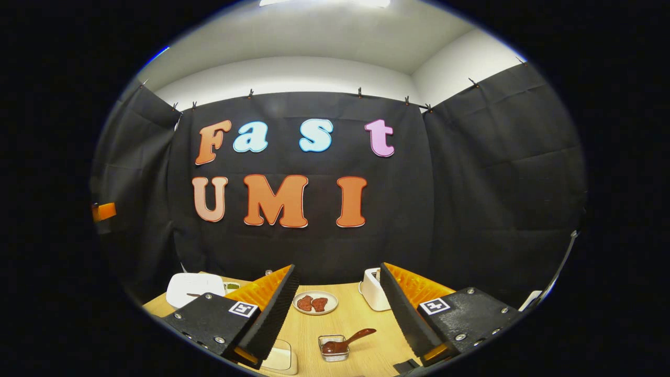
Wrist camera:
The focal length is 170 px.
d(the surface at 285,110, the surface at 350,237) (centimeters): 93.9
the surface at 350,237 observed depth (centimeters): 87.5
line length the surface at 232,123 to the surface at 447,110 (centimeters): 142.0
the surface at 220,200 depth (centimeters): 80.4
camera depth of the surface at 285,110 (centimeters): 88.6
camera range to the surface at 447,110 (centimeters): 81.5
